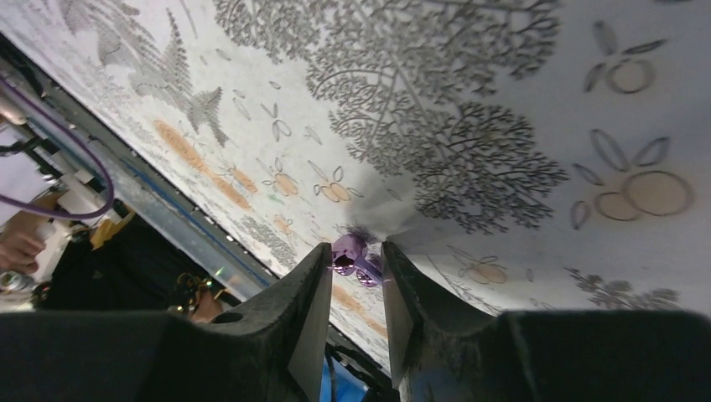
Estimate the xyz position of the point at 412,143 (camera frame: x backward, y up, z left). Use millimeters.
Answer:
(-94, 16, -14)

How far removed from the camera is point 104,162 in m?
0.465

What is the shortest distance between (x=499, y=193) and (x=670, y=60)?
0.044m

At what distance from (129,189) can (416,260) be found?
52.9 centimetres

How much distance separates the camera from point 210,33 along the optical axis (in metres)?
0.111

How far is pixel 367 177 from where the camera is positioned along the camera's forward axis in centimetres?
12.0

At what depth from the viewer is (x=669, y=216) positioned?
0.220 feet

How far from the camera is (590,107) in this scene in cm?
6.1

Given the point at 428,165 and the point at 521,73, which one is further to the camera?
the point at 428,165

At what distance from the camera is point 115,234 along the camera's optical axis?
3.654ft

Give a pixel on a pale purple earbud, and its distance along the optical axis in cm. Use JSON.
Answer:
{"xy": [348, 254], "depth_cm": 15.7}

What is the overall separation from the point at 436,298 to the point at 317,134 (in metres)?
0.064

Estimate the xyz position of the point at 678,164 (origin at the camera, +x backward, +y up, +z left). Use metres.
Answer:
(-0.059, 0.007, -0.053)

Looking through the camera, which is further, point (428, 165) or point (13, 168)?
point (13, 168)

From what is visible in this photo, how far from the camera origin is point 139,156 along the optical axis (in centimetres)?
32.3

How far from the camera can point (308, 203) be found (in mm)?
167

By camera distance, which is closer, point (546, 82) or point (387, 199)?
point (546, 82)

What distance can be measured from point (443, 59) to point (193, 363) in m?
0.065
